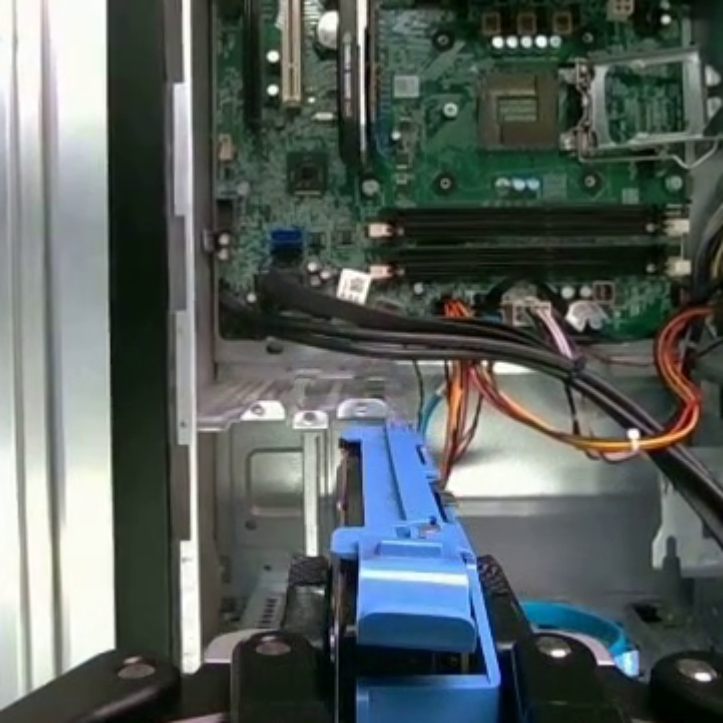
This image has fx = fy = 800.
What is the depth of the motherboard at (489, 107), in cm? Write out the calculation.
Physical size ~ 24.2 cm
Endpoints: (214, 96), (683, 116)
Size in the image = sqrt((683 - 214)**2 + (116 - 96)**2) = 469 px
Distance = focal length * physical size / size in the image = 800 * 24.2 / 469 = 41.3 cm
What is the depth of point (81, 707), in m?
0.094
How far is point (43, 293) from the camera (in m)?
0.433
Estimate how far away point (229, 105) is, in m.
0.412
